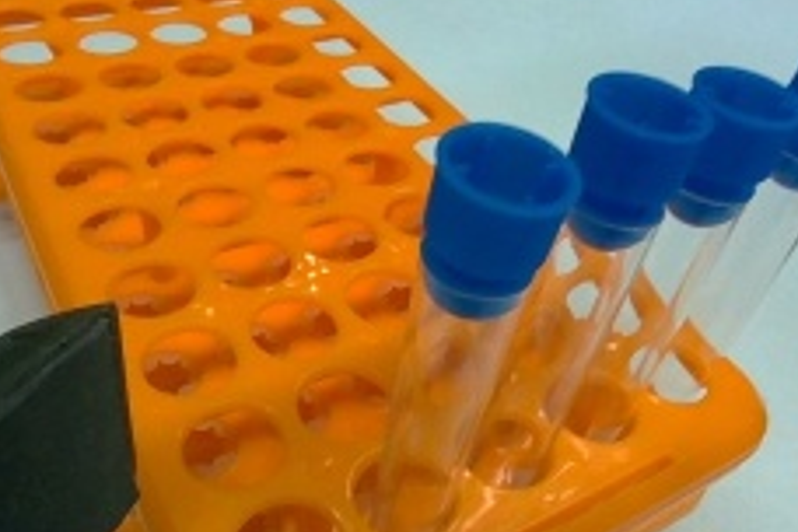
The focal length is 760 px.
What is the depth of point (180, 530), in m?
0.12
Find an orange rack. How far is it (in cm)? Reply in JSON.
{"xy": [211, 124], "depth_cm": 21.0}
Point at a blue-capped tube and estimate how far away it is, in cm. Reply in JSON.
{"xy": [519, 166], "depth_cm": 8.7}
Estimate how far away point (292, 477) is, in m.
0.13
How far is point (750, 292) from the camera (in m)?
0.14
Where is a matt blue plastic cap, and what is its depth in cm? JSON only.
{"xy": [757, 106], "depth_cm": 10.7}
